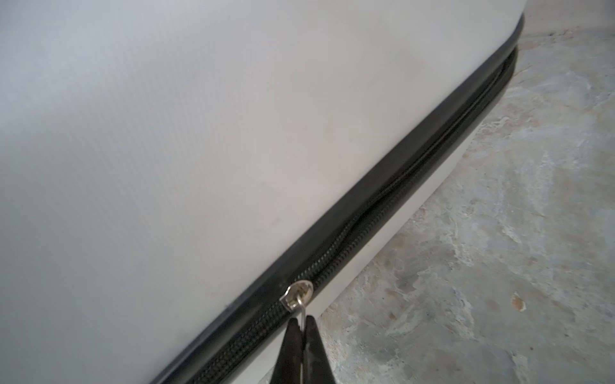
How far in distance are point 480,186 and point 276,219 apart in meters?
0.23

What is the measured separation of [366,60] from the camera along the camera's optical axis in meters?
0.06

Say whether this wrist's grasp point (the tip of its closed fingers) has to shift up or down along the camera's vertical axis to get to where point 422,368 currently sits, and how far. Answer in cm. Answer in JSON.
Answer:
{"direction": "down", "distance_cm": 6.2}

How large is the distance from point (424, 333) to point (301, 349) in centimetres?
15.0

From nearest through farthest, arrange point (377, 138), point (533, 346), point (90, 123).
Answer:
point (90, 123) < point (377, 138) < point (533, 346)

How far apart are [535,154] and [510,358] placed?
17.2 centimetres

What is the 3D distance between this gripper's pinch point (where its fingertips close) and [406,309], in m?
0.13

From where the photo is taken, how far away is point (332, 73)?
0.195 feet

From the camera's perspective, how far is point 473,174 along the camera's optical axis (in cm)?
21.3

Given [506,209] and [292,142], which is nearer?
[292,142]

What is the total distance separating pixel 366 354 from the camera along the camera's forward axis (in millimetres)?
175

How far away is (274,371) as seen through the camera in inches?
2.40

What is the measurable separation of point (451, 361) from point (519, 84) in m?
0.28

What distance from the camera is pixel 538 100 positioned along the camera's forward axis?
22.7 centimetres

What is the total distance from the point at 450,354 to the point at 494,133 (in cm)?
20.8

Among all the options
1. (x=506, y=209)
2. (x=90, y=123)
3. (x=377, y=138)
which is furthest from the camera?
(x=506, y=209)

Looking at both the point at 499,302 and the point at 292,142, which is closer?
the point at 292,142

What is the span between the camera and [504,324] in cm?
15.7

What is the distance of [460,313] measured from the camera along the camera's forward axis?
0.552 feet

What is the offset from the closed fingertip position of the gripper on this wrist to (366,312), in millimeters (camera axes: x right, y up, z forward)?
(63, -36, 95)

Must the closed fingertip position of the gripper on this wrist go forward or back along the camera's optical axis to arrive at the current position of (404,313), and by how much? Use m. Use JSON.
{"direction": "forward", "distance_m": 0.085}

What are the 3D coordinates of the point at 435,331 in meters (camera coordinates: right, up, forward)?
(0.109, -0.091, 0.168)

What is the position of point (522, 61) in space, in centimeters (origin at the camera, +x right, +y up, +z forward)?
(26.6, 16.0, 25.6)

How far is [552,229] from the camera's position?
17.4cm

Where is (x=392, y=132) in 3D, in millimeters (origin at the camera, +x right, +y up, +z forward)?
(35, 25, 77)

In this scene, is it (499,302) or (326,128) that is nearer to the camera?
(326,128)

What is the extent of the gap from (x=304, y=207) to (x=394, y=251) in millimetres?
168
